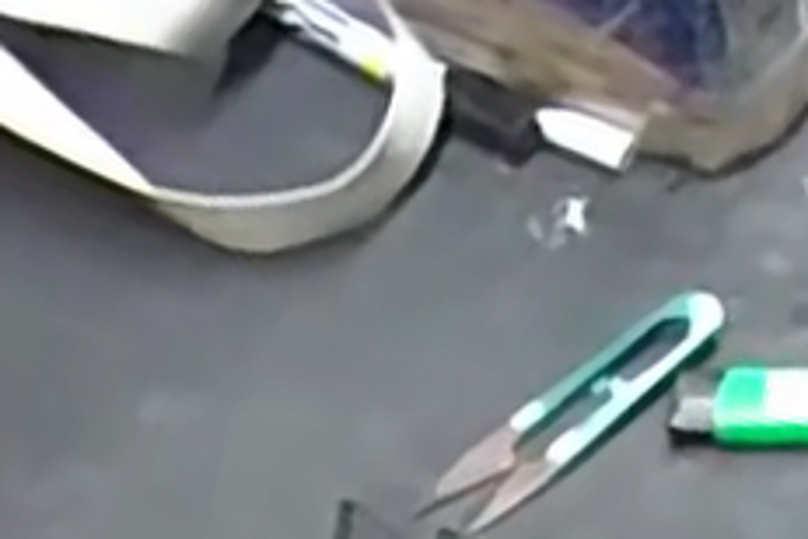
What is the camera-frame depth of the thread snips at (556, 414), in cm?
56.5
